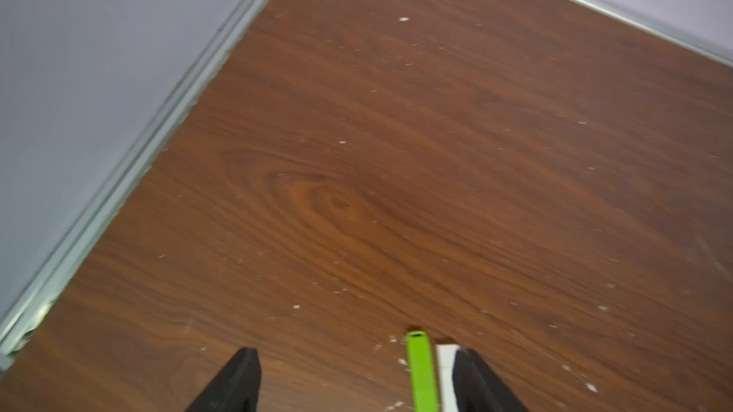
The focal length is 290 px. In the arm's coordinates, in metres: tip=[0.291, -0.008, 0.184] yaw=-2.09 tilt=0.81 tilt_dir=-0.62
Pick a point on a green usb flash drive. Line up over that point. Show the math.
Green usb flash drive: pixel (424, 393)
Going straight down, the gripper lands at: (339, 312)
Error right in the picture ~ 0.071 m
Error up in the picture ~ -0.057 m
Picture right, in the arm's axes = (cos(yaw), sin(yaw)) = (cos(-2.09), sin(-2.09)) = (-0.496, -0.868)
Picture up, in the arm's axes = (-sin(yaw), cos(yaw)) = (0.868, -0.496)
Move = error right * picture right + error up * picture up = 0.071 * (-0.496, -0.868) + (-0.057) * (0.868, -0.496) = (-0.085, -0.033) m
Target = tip + move = (0.291, -0.008) + (-0.085, -0.033) = (0.206, -0.041) m
Distance to move = sqrt((-0.085)**2 + (-0.033)**2) = 0.091 m
Lined up before the move (within 0.02 m)? 0.091 >= 0.02, so no
